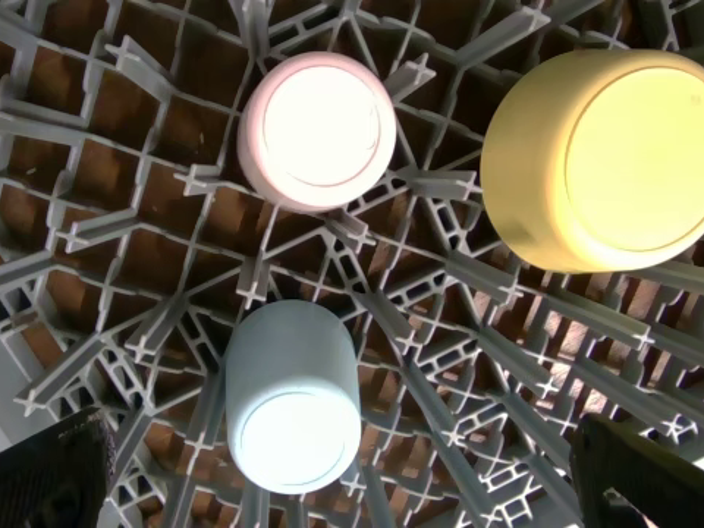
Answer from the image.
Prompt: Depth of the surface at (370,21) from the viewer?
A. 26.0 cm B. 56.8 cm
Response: A

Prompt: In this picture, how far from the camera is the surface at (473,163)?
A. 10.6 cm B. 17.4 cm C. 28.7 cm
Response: C

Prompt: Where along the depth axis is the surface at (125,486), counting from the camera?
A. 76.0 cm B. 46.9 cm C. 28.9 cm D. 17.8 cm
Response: C

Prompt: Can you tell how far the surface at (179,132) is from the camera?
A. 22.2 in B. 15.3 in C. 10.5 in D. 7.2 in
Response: C

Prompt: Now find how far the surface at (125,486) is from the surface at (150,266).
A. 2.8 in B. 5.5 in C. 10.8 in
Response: B

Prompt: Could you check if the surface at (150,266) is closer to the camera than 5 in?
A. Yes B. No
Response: B

